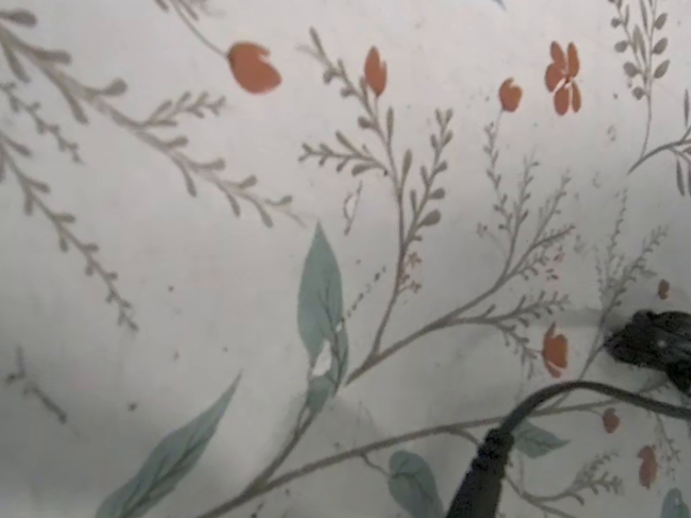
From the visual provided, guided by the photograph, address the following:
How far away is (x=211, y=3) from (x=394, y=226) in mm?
49

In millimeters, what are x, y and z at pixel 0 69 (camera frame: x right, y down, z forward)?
(-43, -21, 88)

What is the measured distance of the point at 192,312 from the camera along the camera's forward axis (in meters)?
0.104

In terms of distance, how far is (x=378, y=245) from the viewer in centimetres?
13.3

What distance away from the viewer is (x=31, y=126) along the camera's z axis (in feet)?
0.296

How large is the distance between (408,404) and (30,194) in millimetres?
77

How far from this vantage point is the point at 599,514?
18.1 centimetres

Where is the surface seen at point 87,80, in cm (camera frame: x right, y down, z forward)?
(-3.5, -2.2, 9.6)

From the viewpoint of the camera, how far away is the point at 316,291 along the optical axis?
0.122 metres

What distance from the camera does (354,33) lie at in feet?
0.434

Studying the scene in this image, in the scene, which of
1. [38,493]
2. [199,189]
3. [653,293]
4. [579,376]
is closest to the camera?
[38,493]

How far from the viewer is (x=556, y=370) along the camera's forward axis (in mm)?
171

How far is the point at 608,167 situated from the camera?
193mm

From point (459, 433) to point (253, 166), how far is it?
6.7 cm

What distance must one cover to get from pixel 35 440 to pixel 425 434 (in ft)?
0.249

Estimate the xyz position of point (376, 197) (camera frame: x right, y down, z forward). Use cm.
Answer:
(0.5, -1.0, 13.3)

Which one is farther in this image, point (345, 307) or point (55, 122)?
point (345, 307)

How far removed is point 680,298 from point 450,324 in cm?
10.7

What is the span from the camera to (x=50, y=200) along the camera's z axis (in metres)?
0.091

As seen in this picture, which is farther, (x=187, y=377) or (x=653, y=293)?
(x=653, y=293)

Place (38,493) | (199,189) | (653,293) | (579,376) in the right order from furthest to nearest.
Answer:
(653,293)
(579,376)
(199,189)
(38,493)

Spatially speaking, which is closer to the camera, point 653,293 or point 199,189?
point 199,189

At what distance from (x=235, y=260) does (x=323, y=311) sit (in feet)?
0.064
